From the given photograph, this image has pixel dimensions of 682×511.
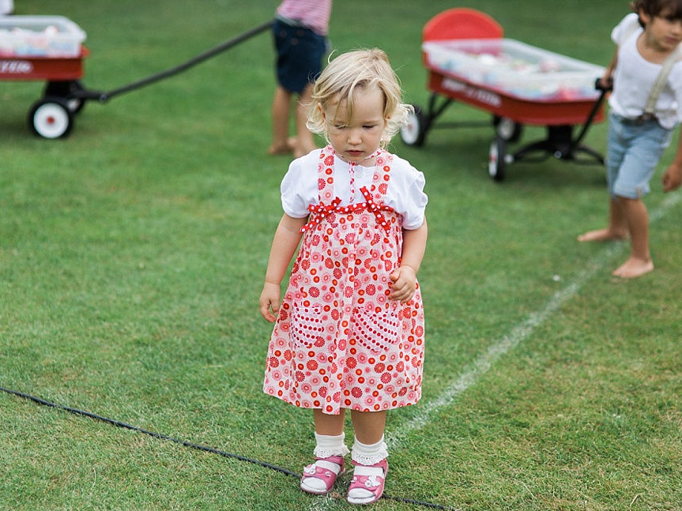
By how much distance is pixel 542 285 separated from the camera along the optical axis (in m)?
4.27

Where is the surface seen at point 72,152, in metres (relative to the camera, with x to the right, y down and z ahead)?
(-1.84, -0.70, 5.85)

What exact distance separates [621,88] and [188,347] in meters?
2.52

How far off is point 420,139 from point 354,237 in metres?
4.35

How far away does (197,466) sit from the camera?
107 inches

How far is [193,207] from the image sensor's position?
5056mm

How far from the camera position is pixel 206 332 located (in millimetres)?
3606

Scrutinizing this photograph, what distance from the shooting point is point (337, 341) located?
2434mm

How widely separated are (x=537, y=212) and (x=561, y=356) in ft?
6.31

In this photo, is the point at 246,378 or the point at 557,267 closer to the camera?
the point at 246,378

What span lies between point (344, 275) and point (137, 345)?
53.8 inches

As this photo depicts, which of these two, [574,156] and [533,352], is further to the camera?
[574,156]

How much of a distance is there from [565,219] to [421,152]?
63.9 inches

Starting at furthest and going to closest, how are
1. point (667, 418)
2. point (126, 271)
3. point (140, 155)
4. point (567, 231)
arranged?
point (140, 155) → point (567, 231) → point (126, 271) → point (667, 418)

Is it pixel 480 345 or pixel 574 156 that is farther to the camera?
pixel 574 156

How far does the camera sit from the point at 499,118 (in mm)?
6612

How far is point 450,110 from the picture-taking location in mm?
7803

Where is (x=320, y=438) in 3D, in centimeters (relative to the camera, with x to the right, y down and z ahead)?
(-6, 57, 267)

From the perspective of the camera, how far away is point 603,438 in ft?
9.68

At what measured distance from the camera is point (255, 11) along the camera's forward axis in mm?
11933

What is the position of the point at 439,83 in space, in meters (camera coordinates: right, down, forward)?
(0.73, -1.28, 6.32)

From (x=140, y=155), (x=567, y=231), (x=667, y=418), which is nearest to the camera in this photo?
(x=667, y=418)

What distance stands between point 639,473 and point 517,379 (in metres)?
0.69
